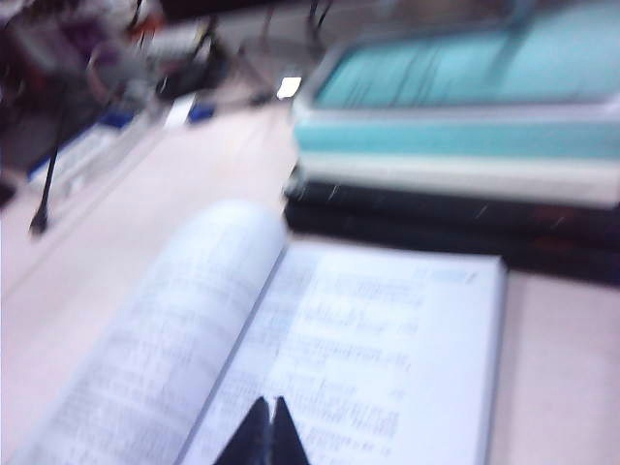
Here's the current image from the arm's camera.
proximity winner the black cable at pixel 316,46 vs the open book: The open book
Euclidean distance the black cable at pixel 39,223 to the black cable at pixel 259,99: 34.6 cm
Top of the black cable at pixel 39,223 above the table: 3.9 cm
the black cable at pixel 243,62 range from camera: 66.3 cm
